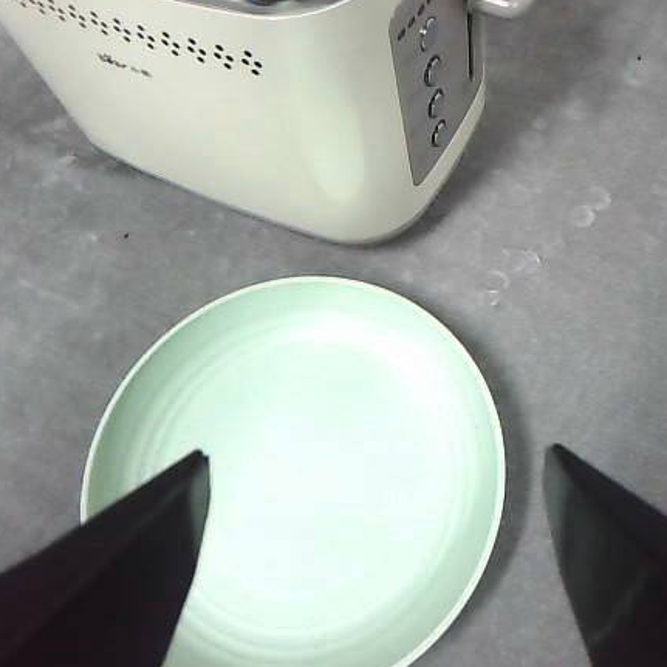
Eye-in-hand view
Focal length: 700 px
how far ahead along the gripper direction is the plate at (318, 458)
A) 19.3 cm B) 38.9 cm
A
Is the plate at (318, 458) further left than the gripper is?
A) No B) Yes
B
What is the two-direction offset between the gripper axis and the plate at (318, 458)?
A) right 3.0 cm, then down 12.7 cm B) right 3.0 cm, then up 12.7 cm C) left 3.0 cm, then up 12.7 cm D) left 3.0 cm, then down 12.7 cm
D
